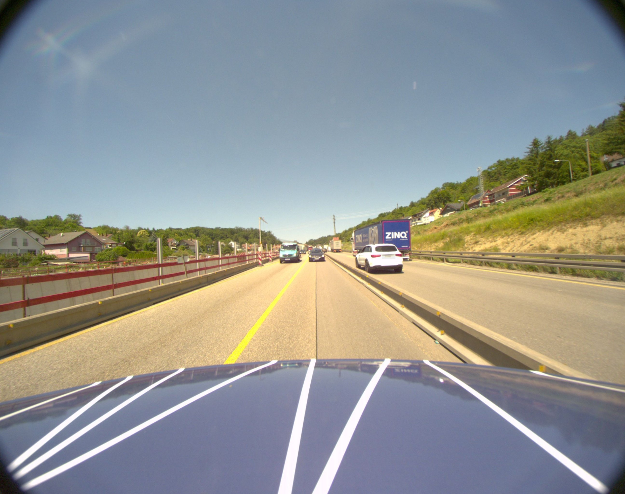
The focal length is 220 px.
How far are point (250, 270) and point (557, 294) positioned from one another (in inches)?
653

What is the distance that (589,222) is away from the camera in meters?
13.3

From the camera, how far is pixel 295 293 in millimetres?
8061

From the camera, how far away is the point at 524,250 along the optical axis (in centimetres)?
1505

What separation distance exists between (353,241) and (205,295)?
28505 millimetres

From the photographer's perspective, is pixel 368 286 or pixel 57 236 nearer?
pixel 368 286

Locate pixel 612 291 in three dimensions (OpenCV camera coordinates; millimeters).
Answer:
(9248, 1299, 6792)

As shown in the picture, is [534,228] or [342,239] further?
[342,239]

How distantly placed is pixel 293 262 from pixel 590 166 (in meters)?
63.2

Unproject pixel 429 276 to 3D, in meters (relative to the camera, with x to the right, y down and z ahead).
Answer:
(5.82, 1.36, 11.07)

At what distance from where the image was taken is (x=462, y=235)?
77.1 feet

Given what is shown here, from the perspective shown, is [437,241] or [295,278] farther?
[437,241]

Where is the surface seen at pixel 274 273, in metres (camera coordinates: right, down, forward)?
(-2.68, 1.64, 15.14)

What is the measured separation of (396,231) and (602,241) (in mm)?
10900

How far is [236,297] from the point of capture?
7.87 metres

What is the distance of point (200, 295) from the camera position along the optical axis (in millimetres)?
8518

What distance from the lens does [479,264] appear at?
13.6 m

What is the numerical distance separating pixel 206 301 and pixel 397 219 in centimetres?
1627

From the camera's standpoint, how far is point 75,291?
95.4ft

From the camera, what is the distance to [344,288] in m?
8.84

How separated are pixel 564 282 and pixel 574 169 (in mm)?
58175

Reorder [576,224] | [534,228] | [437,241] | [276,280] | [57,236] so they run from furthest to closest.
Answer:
[57,236]
[437,241]
[534,228]
[576,224]
[276,280]

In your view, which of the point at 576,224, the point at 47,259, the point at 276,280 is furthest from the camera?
the point at 47,259
